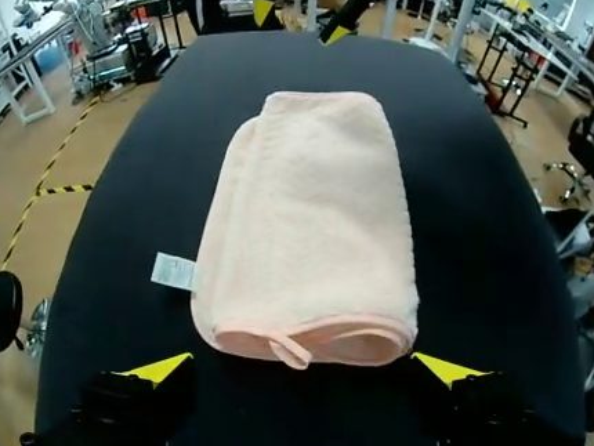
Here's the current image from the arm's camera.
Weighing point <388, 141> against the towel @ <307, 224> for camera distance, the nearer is the towel @ <307, 224>.
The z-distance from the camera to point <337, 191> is 11.5 inches.
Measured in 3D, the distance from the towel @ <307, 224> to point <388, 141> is 6.5 inches.
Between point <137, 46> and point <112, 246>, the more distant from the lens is point <137, 46>.
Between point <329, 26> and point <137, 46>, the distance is 88.0 inches.
